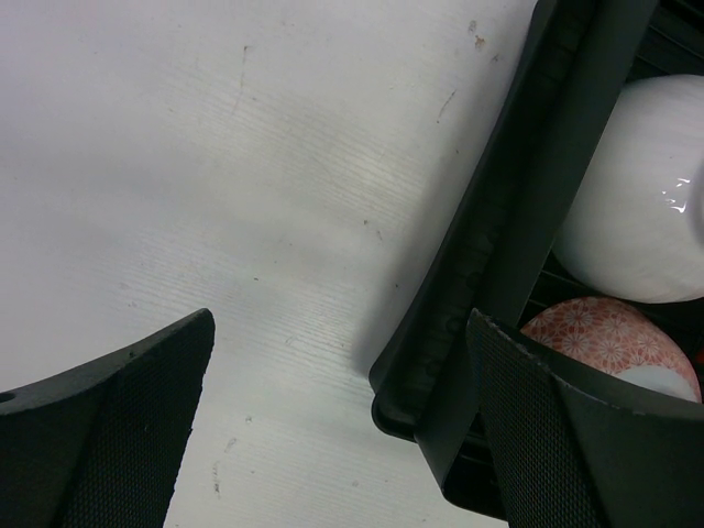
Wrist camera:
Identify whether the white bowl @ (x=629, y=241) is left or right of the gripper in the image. Right, that's it.
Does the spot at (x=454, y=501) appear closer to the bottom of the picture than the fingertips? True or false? True.
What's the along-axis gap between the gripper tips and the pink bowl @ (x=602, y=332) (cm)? That'd be 3.8 centimeters.
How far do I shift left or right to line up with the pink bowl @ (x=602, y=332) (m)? I'd say 0.132 meters right.
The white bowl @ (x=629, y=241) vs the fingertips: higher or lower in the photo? In the photo, the white bowl @ (x=629, y=241) appears higher than the fingertips.
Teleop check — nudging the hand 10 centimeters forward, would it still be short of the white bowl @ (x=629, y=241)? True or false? false
